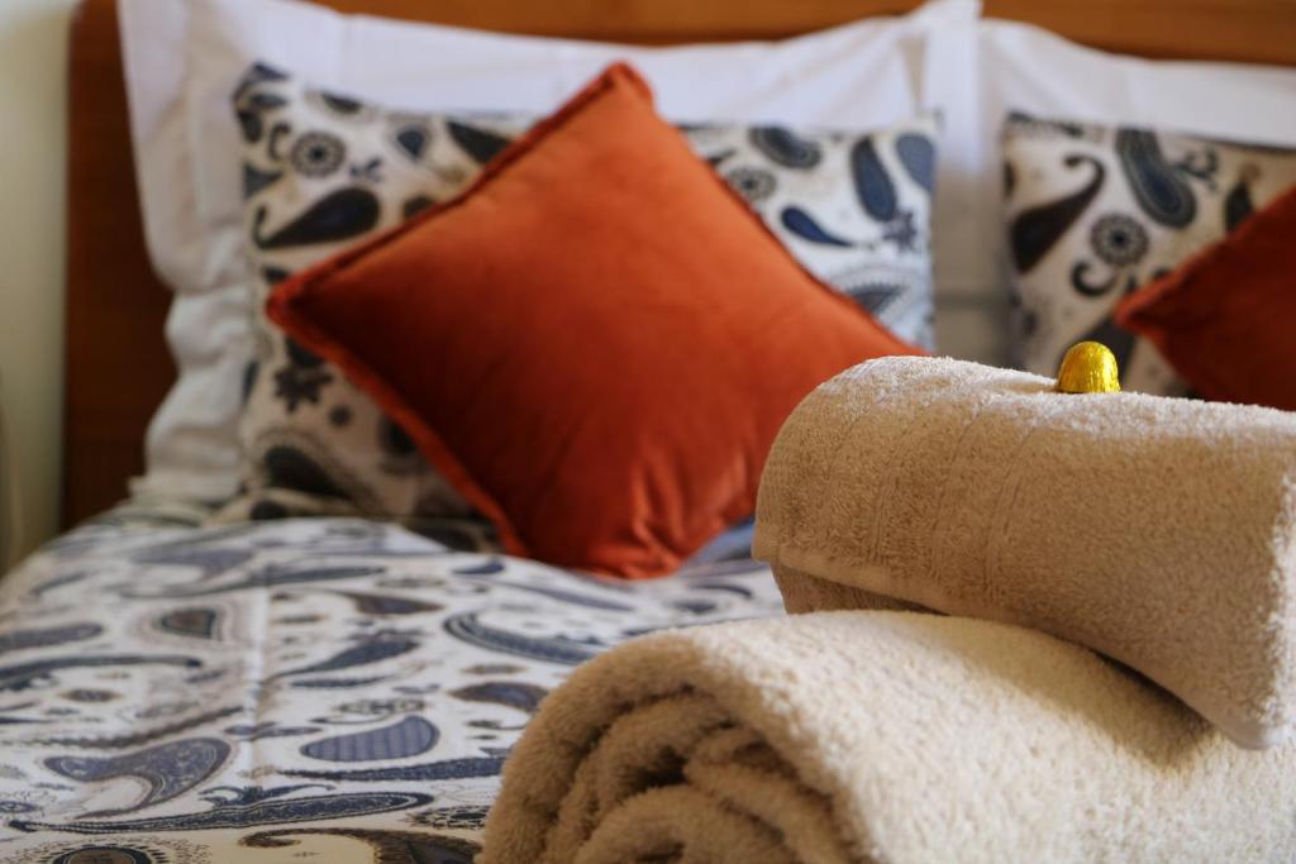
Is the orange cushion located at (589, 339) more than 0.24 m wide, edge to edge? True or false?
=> True.
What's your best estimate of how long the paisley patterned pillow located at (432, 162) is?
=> Approximately 0.67 m.
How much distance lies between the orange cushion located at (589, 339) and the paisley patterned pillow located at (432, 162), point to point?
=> Approximately 0.33 m.
